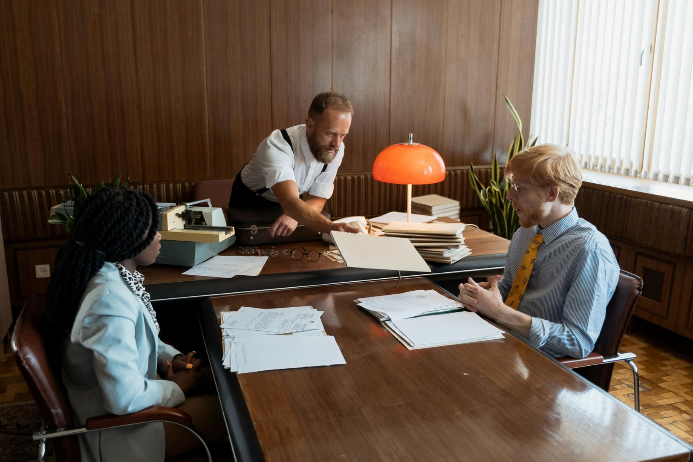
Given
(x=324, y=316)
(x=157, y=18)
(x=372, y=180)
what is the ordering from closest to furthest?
1. (x=324, y=316)
2. (x=157, y=18)
3. (x=372, y=180)

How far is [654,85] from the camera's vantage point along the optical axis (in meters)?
3.93

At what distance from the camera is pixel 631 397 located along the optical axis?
119 inches

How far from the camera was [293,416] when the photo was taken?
4.40 feet

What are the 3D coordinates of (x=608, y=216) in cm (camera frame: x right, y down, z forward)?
(179, -10, 399)

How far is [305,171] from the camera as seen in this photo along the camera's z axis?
10.8 ft

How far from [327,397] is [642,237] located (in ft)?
9.92

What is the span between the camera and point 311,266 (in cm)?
242

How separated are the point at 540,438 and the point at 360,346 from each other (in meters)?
0.61

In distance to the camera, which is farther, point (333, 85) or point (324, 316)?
point (333, 85)

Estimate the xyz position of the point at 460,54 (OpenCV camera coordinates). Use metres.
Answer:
(0.93, -1.43, 4.73)

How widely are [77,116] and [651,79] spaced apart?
3.87 metres

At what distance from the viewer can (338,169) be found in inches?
181

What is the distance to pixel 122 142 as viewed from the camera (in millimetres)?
4028

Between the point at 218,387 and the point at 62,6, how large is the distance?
3256 millimetres

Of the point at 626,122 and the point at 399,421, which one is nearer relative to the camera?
the point at 399,421

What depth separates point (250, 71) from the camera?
4.20 metres

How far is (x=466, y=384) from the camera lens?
4.91 feet

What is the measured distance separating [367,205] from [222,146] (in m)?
1.25

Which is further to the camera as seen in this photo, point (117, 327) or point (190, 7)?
point (190, 7)

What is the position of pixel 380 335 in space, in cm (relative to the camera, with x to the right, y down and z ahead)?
(10, 32, 181)

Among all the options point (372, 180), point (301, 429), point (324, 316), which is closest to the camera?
point (301, 429)

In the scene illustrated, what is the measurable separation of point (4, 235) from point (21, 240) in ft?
0.34
